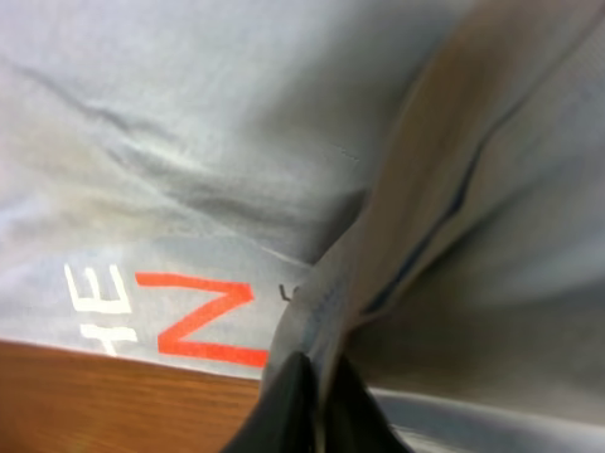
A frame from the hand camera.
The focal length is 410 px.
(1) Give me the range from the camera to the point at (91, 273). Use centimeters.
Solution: 18.0 centimeters
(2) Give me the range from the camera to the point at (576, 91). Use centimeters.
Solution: 9.4 centimeters
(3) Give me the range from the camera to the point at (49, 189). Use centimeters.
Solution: 16.2 centimeters
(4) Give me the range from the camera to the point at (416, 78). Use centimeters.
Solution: 10.8 centimeters
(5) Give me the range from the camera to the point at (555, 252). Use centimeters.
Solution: 11.1 centimeters
